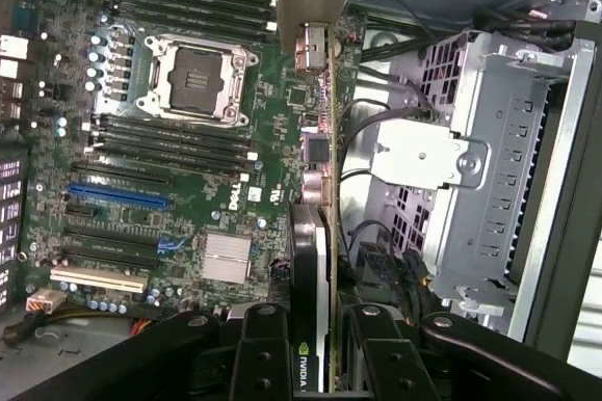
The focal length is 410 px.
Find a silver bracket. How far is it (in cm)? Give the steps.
Location: (416, 154)
Edges: (375, 147), (483, 166)
Span in pixels = √((483 - 375)² + (166 - 147)²) = 110 px
Real span ≈ 8.3 cm
Distance = focal length × real span / span in pixels = 410 × 8.3 / 110 = 30.9 cm
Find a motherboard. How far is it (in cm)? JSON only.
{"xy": [176, 133], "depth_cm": 37.4}
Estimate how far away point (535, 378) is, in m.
0.079
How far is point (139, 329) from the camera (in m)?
0.362
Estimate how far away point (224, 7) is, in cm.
36.4
